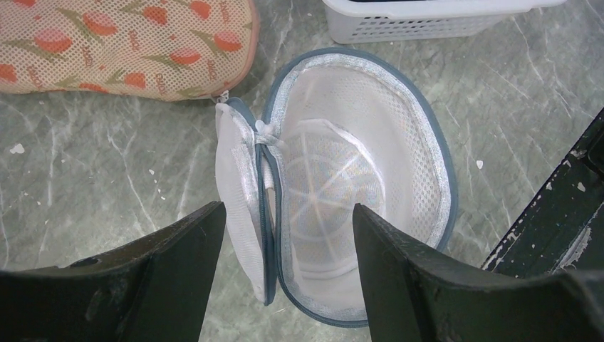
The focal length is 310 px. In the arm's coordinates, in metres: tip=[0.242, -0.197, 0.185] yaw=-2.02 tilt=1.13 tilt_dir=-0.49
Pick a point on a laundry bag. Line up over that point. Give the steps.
Laundry bag: pixel (371, 179)
Where the gripper would land: (286, 215)
Error right in the image ≈ 0.100 m
Error up in the image ≈ 0.057 m
Image right, in the arm's axes = (cos(yaw), sin(yaw)) = (cos(-2.02), sin(-2.02)) = (-0.434, -0.901)
Image up, in the arm's axes = (-sin(yaw), cos(yaw)) = (0.901, -0.434)
Move = error right × image right + error up × image up = 0.100 × (-0.434, -0.901) + 0.057 × (0.901, -0.434) = (0.008, -0.115) m
New position = tip + move = (0.242, -0.197) + (0.008, -0.115) = (0.250, -0.312) m
Length of the move = √(0.008² + (-0.115)²) = 0.115 m
Lined up before the move (within 0.02 m)? 0.115 ≥ 0.02, so no
